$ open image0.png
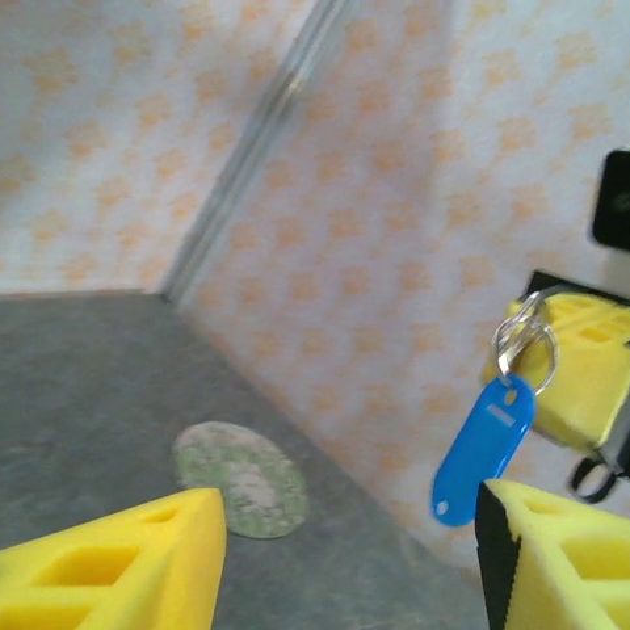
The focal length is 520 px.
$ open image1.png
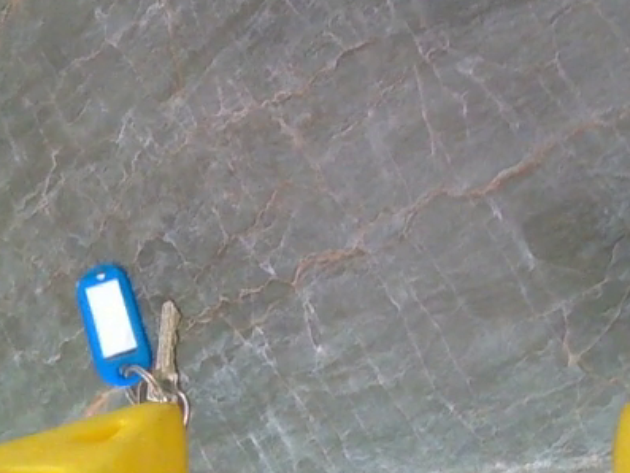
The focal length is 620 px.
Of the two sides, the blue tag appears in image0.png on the right.
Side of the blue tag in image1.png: left.
